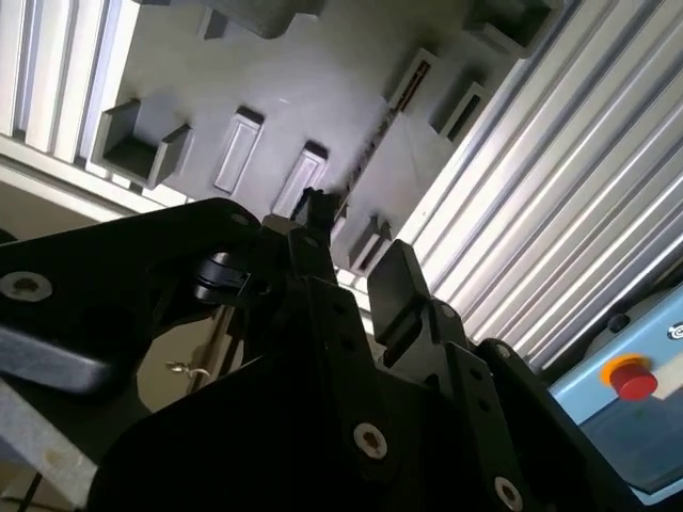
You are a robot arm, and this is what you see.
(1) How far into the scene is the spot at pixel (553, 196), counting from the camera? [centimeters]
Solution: It's 30.2 centimeters away.
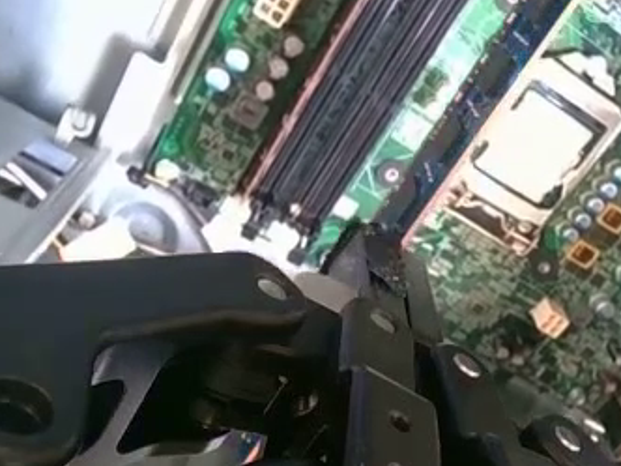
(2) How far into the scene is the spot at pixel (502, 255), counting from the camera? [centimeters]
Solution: It's 29.8 centimeters away.
